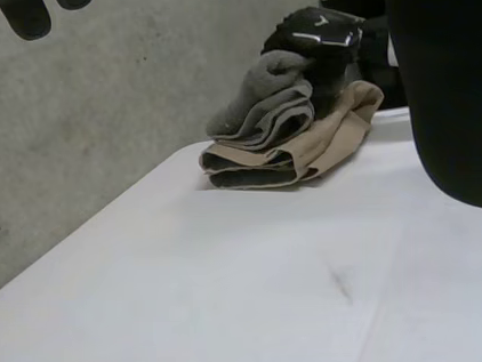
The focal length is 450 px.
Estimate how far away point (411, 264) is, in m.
0.376
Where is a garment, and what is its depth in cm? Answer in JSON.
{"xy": [335, 136], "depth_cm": 57.9}
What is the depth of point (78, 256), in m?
0.656
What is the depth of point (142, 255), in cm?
57.7
